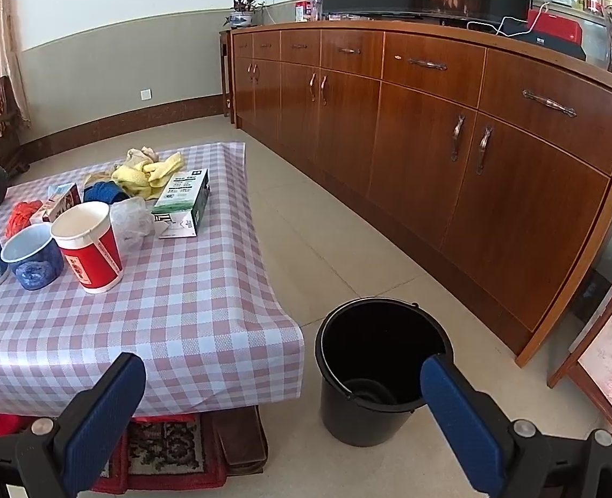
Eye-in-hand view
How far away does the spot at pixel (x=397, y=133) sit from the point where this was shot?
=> roughly 99.0 centimetres
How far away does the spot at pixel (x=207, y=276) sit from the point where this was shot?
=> roughly 32.7 centimetres
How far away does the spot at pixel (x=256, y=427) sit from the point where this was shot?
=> roughly 44.2 centimetres
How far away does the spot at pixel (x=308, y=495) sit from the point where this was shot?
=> roughly 50.7 centimetres
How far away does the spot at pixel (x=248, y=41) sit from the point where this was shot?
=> roughly 173.5 centimetres
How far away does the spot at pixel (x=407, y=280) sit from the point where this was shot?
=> roughly 102.7 centimetres
